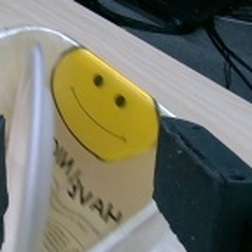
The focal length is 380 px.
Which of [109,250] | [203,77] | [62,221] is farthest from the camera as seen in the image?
[203,77]

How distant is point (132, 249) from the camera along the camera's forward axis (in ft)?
0.651

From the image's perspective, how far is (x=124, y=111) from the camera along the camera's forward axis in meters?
0.244

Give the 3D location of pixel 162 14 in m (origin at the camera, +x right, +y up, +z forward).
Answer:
(0.160, 0.524, 1.853)

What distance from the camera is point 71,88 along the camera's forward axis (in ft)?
0.872

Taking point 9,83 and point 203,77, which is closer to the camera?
point 9,83

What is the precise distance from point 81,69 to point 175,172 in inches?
7.05

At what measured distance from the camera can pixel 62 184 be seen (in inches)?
11.31

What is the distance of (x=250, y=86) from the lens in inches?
65.29

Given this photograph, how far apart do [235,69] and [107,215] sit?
1555 millimetres

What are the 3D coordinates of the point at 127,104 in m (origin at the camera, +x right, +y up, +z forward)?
(0.000, 0.014, 0.242)

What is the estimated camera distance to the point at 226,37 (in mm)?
1903

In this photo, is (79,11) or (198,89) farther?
(79,11)

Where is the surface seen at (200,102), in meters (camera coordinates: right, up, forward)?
(0.086, 0.029, 0.484)

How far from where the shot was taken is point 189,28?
184.7cm

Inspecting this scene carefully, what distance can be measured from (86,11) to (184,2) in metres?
1.282

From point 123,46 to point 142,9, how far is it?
1.416 meters

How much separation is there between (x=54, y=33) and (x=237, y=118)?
28.1 centimetres

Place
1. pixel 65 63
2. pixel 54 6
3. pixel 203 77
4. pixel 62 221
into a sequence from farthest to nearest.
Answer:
pixel 54 6 > pixel 203 77 > pixel 62 221 > pixel 65 63

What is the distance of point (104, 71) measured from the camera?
249mm

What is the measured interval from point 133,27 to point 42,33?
1.588m

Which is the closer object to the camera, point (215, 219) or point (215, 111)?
point (215, 219)

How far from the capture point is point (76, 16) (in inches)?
22.53
